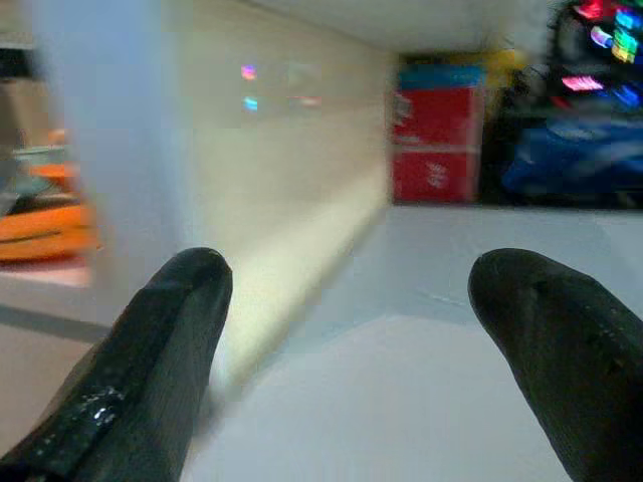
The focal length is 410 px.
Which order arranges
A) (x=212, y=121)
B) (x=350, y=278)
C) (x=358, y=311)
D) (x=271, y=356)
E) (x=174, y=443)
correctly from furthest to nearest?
(x=350, y=278) > (x=358, y=311) > (x=271, y=356) > (x=212, y=121) > (x=174, y=443)

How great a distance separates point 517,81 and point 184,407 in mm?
933

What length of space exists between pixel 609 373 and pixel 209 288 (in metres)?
0.07

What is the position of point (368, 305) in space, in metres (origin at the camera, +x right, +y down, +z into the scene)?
(0.046, 0.067, 0.401)

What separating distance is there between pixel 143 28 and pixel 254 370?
23.9 cm

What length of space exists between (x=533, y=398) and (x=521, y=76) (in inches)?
35.55

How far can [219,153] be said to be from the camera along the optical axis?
271 mm

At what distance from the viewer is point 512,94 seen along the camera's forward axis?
82.5cm

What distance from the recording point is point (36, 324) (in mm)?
370

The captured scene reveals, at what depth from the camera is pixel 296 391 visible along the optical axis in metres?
0.29

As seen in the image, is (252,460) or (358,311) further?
(358,311)

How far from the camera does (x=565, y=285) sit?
74mm

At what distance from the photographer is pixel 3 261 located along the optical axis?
0.36 metres

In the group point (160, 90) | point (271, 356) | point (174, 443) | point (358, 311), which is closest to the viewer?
point (174, 443)

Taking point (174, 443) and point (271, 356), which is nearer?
point (174, 443)

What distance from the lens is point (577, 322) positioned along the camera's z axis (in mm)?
67

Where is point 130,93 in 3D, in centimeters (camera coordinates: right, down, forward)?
(-10.9, -8.2, 23.0)

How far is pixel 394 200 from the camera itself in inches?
31.41

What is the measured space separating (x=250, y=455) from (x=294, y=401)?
5.0 cm

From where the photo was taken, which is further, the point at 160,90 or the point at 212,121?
the point at 212,121

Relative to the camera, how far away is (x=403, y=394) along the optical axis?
0.28m

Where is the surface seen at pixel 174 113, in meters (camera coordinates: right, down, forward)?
(-0.083, -0.070, 0.228)
